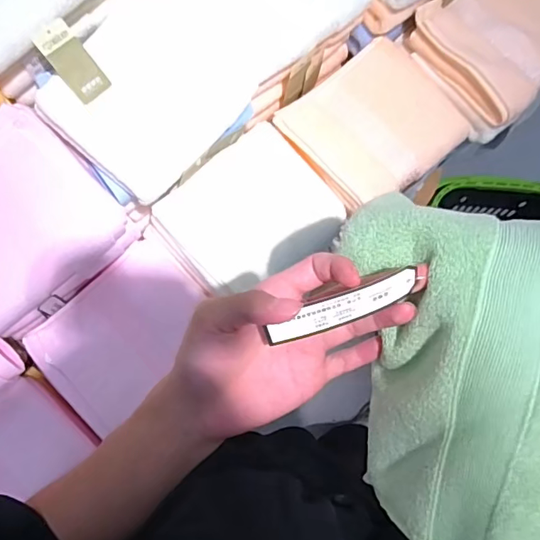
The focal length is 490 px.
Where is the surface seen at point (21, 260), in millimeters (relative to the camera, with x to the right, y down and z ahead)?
(-257, -9, 476)

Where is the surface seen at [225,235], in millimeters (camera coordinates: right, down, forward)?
(-57, -39, 591)

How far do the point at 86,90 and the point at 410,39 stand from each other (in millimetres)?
405

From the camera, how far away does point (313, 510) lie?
37.2 centimetres

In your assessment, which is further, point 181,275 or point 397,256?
point 181,275

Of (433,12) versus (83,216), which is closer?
(83,216)

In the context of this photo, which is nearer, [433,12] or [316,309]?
[316,309]

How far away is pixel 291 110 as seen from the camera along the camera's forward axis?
63.1 centimetres

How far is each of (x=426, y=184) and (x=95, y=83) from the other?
699mm

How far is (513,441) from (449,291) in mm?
86

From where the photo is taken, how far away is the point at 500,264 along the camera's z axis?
11.45 inches

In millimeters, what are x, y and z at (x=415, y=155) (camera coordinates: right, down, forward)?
(169, -134, 621)

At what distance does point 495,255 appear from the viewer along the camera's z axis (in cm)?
29.3

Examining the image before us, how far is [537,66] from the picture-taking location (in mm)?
657

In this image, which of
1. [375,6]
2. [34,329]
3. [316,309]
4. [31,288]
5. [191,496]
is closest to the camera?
[316,309]

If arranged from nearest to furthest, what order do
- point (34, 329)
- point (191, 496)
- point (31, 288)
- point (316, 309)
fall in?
point (316, 309) → point (191, 496) → point (31, 288) → point (34, 329)

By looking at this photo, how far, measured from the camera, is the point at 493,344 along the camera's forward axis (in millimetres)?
275

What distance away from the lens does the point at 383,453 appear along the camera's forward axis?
345 millimetres

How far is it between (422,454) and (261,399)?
106 mm

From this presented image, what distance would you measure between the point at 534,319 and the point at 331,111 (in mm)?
417

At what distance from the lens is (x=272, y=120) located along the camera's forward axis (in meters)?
0.623

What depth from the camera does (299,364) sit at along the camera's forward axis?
330mm

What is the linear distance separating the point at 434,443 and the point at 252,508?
0.149 meters
